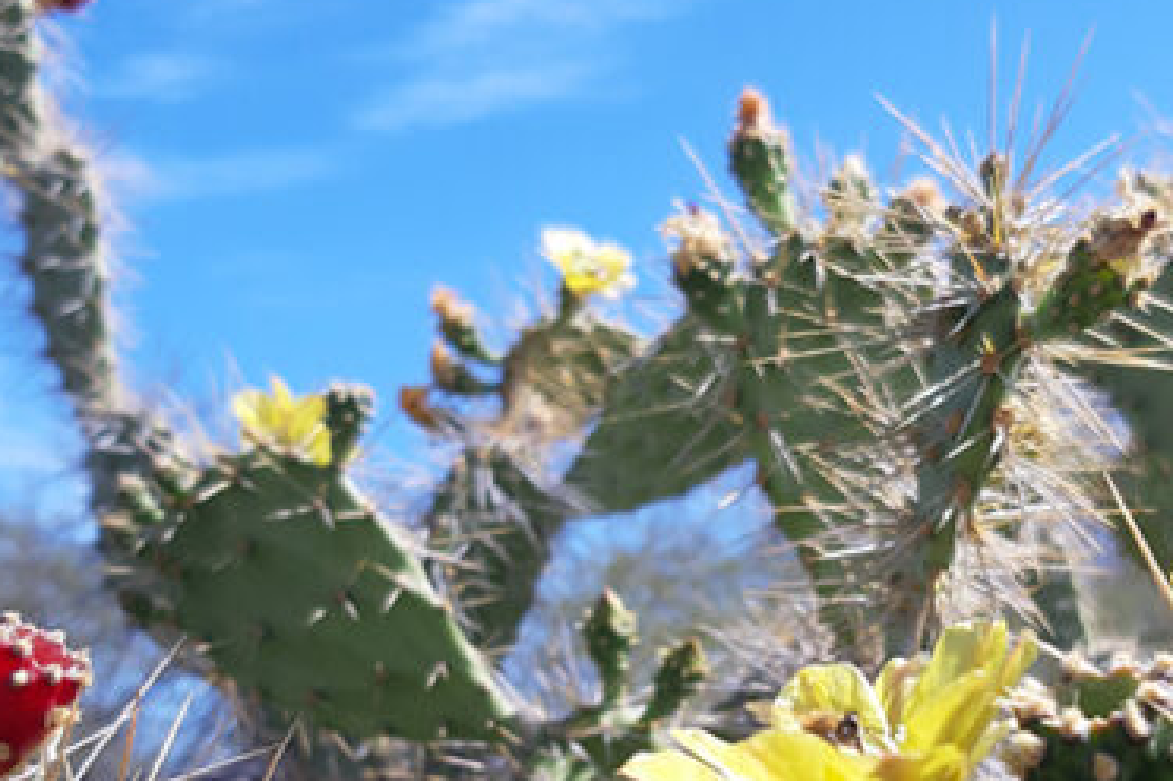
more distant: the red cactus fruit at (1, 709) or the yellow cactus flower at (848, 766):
the red cactus fruit
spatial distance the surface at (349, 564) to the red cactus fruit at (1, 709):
493 mm
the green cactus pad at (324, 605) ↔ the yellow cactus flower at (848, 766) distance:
656 mm
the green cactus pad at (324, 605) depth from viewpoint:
1069 mm
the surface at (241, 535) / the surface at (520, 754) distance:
146 mm
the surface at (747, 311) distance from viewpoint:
986 mm
